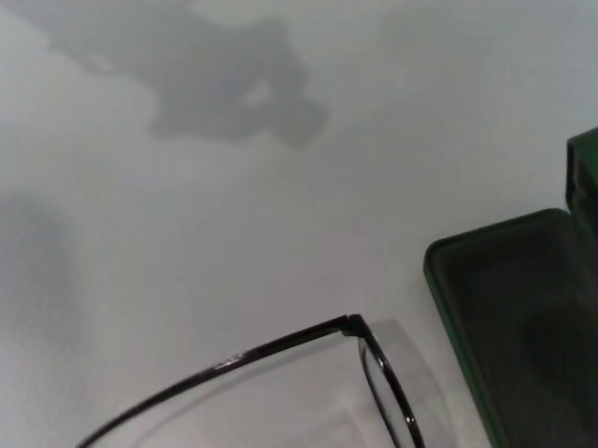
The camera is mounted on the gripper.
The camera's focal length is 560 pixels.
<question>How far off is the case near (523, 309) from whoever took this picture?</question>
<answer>8.7 inches.</answer>
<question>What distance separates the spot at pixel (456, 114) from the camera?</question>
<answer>Around 10.4 inches.</answer>
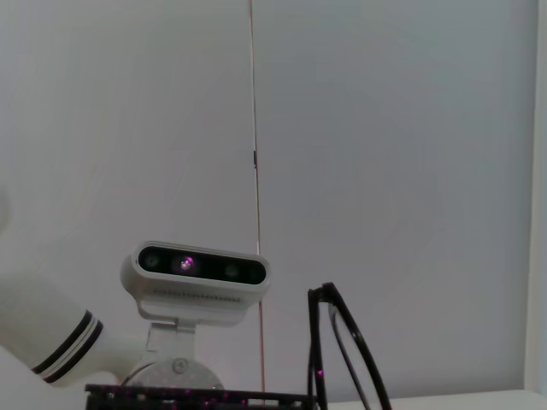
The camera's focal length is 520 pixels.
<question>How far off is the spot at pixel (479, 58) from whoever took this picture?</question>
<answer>29.0 inches.</answer>
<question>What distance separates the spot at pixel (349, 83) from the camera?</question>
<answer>Around 28.7 inches.</answer>
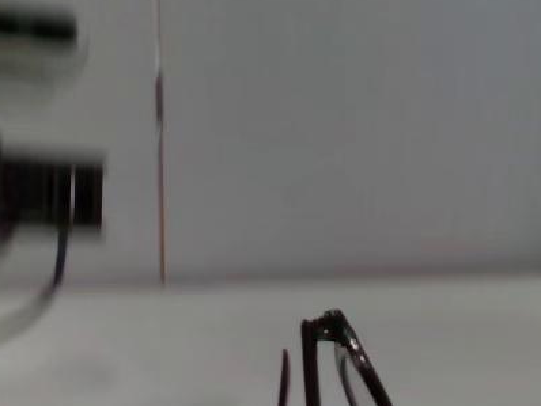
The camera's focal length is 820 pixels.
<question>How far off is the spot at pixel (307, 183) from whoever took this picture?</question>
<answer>31.1 inches.</answer>
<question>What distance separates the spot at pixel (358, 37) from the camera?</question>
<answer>Around 29.4 inches.</answer>
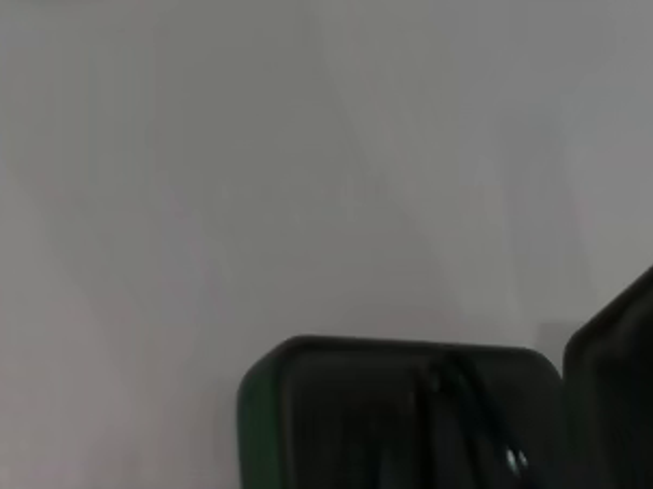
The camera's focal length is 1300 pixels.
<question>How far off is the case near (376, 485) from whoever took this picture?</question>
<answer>8.3 inches.</answer>
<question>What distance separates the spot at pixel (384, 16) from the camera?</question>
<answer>Around 10.7 inches.</answer>
